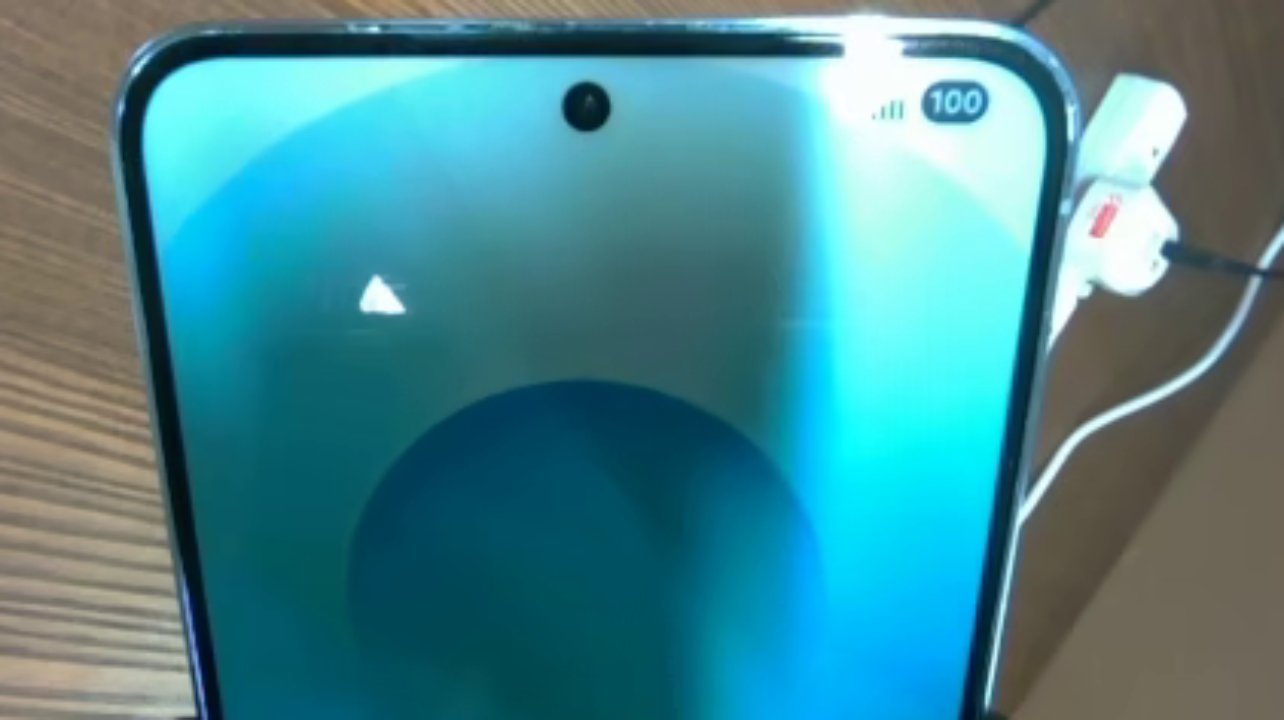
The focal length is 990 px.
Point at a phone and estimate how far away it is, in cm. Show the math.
Position in the image: (596, 282)
Edges: (166, 494), (1017, 494)
Apparent size = 1017 - 166 = 851 px
True size ≈ 6.7 cm
Distance = focal length · true size / apparent size = 990 · 6.7 / 851 = 7.8 cm
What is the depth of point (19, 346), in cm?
26.5
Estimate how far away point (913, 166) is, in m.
0.069
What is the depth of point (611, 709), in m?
0.085
